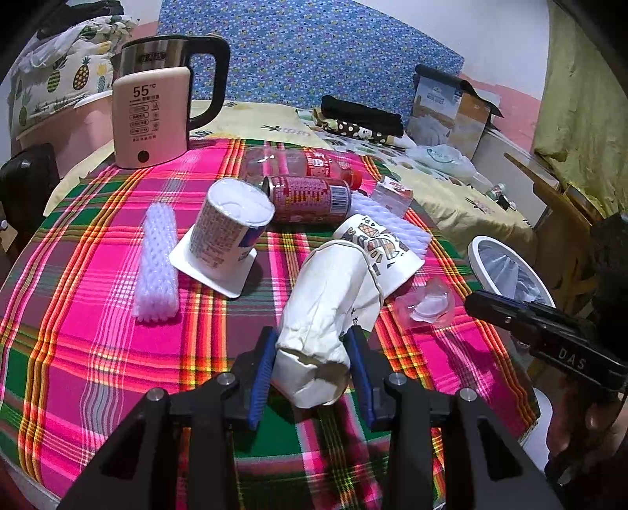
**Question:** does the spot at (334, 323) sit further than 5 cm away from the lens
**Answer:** yes

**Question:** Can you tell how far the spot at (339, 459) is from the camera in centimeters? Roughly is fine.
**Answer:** roughly 10 cm

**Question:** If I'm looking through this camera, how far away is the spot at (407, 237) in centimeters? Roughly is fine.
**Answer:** roughly 23 cm

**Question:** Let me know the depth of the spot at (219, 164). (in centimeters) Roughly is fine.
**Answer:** roughly 32 cm

